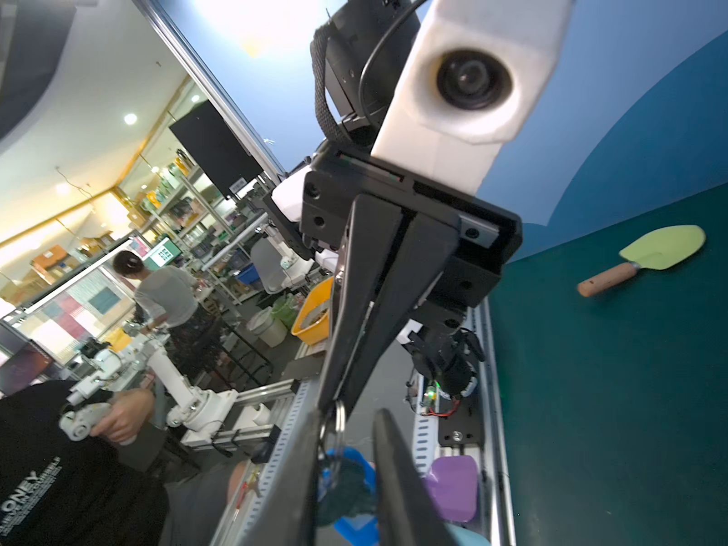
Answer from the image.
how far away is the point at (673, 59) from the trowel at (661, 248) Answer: The point at (673, 59) lies at a distance from the trowel at (661, 248) of about 0.281 m.
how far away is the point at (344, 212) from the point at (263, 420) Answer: The point at (344, 212) lies at a distance from the point at (263, 420) of about 0.828 m.
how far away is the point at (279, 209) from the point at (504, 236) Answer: The point at (279, 209) lies at a distance from the point at (504, 236) of about 0.345 m.
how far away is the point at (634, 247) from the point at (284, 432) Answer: The point at (634, 247) lies at a distance from the point at (284, 432) of about 0.787 m.
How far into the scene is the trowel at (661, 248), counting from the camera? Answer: Along the camera's viewing axis, the trowel at (661, 248) is 0.511 m out.
